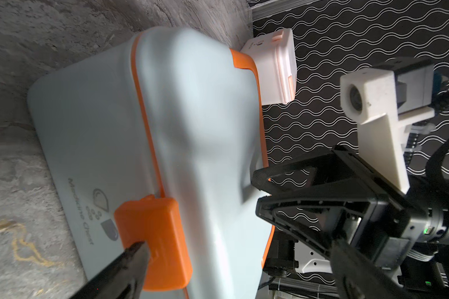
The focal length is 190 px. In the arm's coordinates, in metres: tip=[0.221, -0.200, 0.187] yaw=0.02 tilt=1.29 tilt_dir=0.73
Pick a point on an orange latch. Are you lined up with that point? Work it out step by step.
Orange latch: pixel (154, 240)
Going straight down, the gripper lands at: (180, 246)
Gap right in the image ≈ -0.009 m
Gap up in the image ≈ 0.003 m
Image right, in the arm's axes = (cos(yaw), sin(yaw)) = (cos(0.02), sin(0.02)) = (1.000, 0.020)
Image up, in the arm's axes = (-sin(yaw), cos(yaw)) = (-0.020, 1.000)
Move = gap right · image right + gap up · image up = -0.009 · (1.000, 0.020) + 0.003 · (-0.020, 1.000) = (-0.009, 0.003) m
Goal = tip + move = (0.221, -0.200) + (-0.009, 0.003) = (0.212, -0.197) m
Length of the move = √((-0.009)² + 0.003²) = 0.009 m
Lined up (within 0.02 m)? 0.009 < 0.02, so yes
